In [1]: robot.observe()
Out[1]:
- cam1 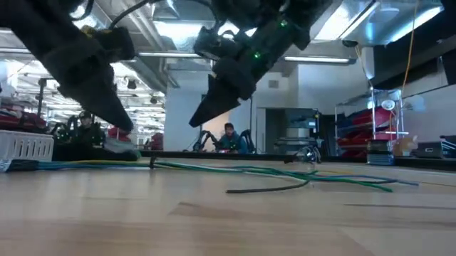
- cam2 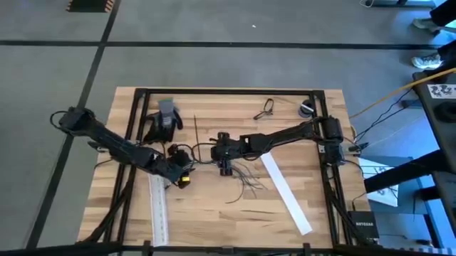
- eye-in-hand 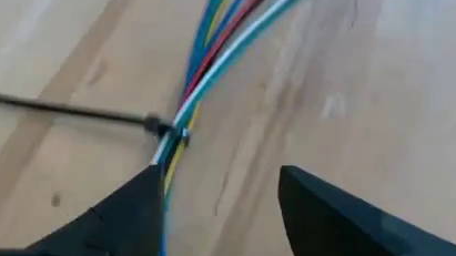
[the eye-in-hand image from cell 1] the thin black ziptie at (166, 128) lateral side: Left
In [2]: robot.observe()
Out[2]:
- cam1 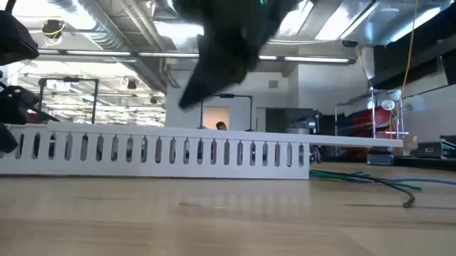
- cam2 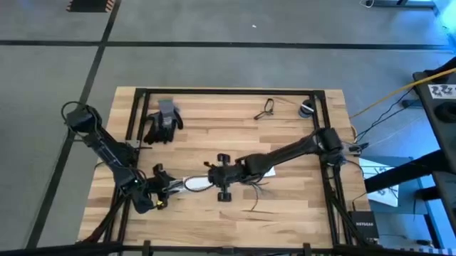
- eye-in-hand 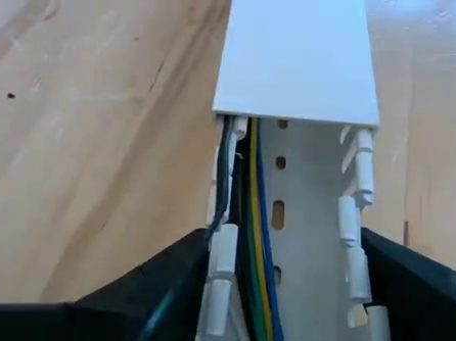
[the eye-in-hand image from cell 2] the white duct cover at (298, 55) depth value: 11 centimeters
